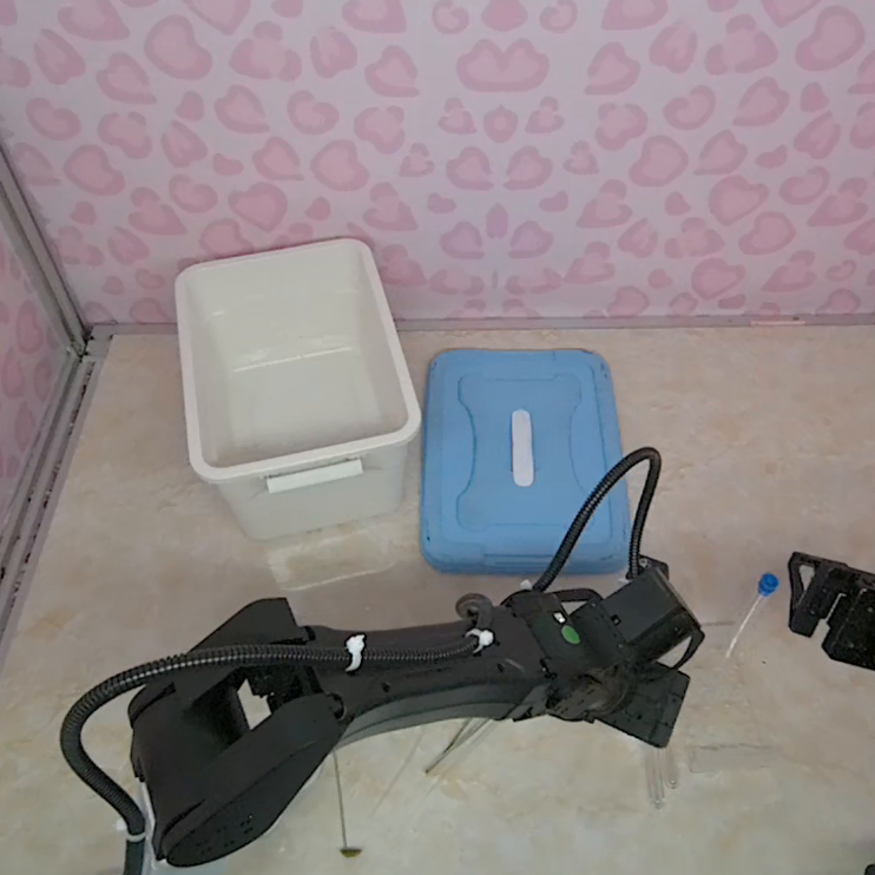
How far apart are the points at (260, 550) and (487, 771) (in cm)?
35.3
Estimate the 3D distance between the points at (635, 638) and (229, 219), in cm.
75.7
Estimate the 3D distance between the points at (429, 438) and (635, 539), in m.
0.38
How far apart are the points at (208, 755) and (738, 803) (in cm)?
56.8
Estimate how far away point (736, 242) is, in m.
1.17
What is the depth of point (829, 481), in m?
1.07
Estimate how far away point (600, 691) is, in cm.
63.5
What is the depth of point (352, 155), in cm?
106.5
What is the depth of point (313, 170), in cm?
108.2
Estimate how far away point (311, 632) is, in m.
0.50
